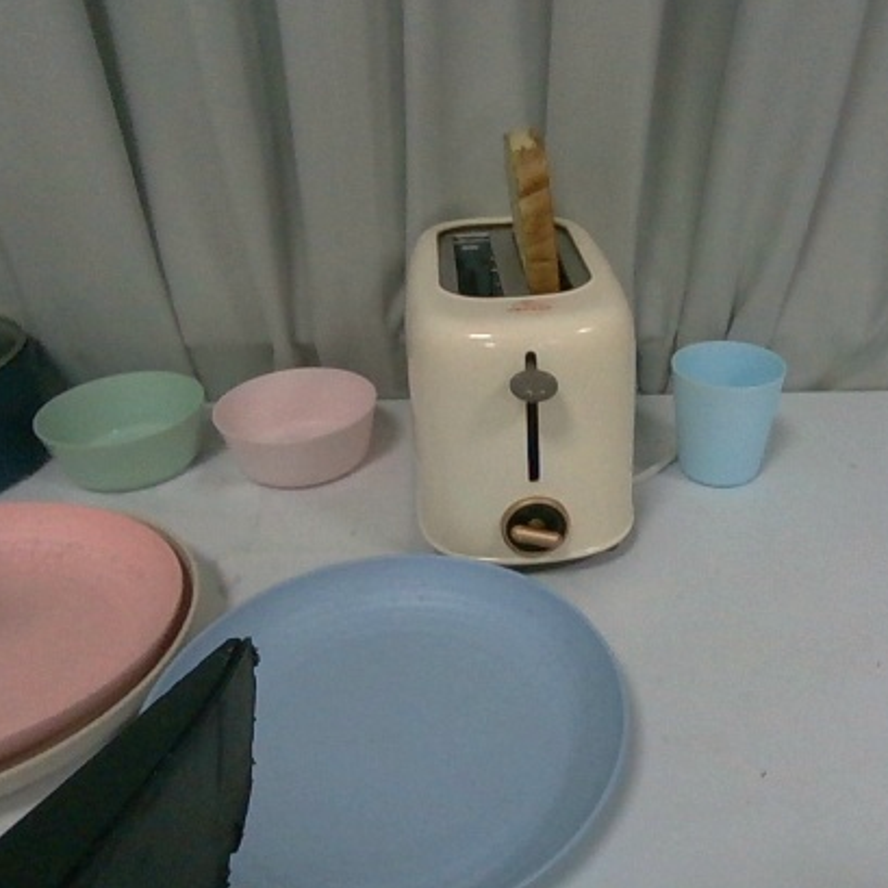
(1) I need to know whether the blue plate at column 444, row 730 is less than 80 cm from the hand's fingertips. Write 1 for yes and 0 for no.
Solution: 1
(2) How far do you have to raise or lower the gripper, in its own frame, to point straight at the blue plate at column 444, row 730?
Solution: 25.8 cm down
